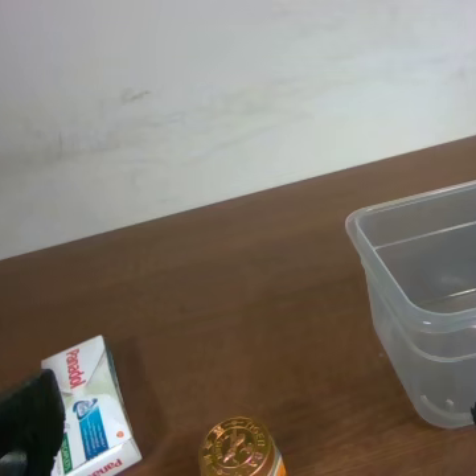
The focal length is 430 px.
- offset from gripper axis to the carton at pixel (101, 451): Left 10.7 centimetres, down 16.3 centimetres
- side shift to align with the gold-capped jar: Left 1.7 centimetres
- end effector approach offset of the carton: 10.9 centimetres
